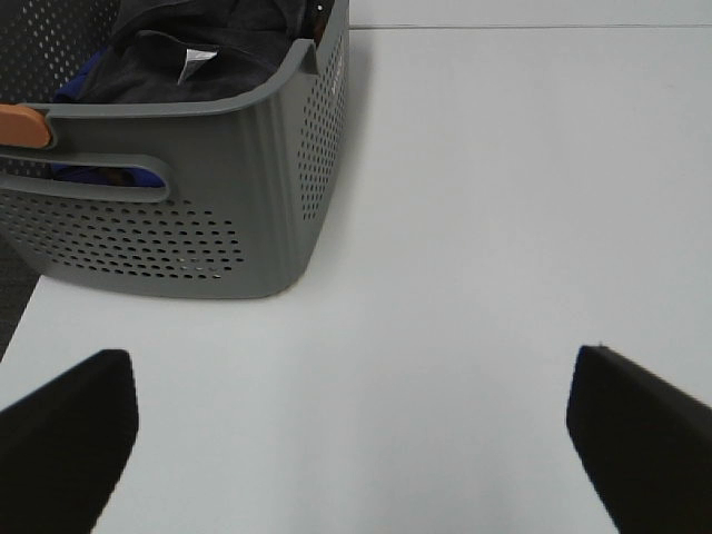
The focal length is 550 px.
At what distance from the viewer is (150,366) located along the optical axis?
0.397m

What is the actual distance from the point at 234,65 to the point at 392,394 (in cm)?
30.0

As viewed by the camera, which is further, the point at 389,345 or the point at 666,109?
the point at 666,109

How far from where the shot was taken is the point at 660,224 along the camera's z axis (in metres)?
0.477

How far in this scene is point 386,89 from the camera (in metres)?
0.612

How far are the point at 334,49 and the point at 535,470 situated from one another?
1.018 ft

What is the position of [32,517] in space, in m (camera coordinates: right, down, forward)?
(-0.049, 0.042, 0.084)

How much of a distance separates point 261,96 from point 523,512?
282mm

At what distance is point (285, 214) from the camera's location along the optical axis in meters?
0.371

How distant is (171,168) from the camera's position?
1.016 ft

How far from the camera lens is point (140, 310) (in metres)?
0.428

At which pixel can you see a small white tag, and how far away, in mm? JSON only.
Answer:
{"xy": [195, 61], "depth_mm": 449}

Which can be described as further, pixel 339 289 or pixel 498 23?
pixel 498 23

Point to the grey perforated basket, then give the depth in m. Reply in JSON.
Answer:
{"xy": [223, 200], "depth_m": 0.335}

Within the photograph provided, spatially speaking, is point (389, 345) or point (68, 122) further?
point (389, 345)

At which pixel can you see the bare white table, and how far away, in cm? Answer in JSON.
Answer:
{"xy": [501, 224], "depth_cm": 47.9}

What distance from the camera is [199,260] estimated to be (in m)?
0.385

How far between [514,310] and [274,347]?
0.184m

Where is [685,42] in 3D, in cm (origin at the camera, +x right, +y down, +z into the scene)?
(39.7, -23.9, 66.3)

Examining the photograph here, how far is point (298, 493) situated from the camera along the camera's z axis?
0.340 metres
